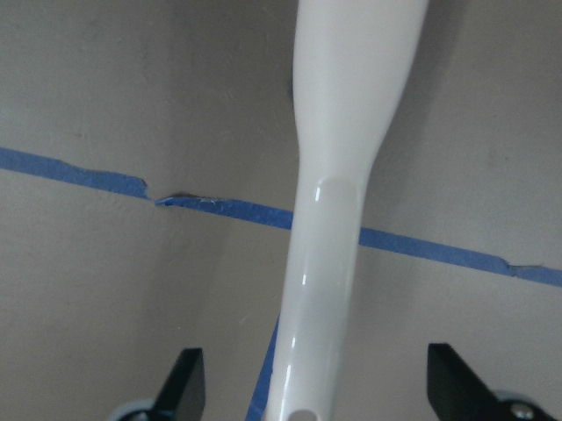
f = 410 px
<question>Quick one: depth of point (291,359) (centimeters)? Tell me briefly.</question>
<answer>Roughly 14.4 cm.</answer>
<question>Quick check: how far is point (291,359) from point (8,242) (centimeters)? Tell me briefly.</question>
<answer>Straight line: 15.0 cm.</answer>
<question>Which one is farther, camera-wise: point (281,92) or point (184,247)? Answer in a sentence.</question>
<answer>Point (184,247) sits farther back.</answer>
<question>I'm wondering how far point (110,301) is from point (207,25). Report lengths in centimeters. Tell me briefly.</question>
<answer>Roughly 14.4 cm in a straight line.</answer>
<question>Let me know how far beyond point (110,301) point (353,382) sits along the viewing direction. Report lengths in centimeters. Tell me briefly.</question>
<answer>by 3.2 cm</answer>
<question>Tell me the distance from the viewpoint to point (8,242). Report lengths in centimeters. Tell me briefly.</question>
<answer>19.7 cm from the camera.</answer>
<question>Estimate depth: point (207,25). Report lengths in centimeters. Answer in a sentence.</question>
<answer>Point (207,25) sits about 16.4 cm away.</answer>
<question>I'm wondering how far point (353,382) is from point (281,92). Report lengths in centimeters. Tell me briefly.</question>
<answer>Approximately 17.5 cm.</answer>
